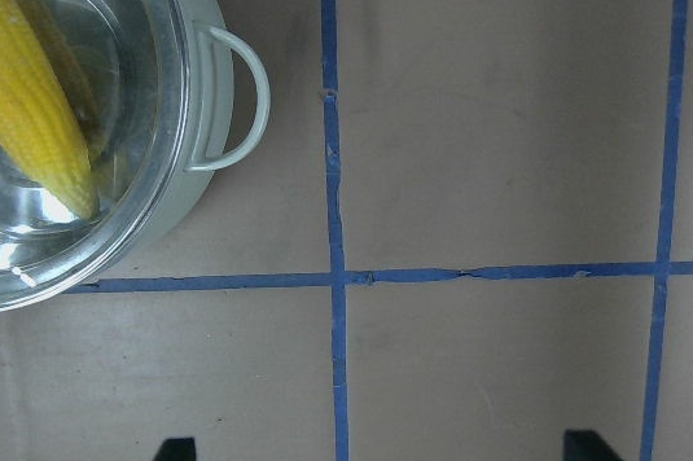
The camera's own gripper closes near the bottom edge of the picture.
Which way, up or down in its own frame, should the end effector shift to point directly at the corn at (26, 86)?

Move up.

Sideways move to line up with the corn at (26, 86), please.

0.176 metres left, roughly.

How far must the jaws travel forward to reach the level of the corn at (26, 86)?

Approximately 0.175 metres.

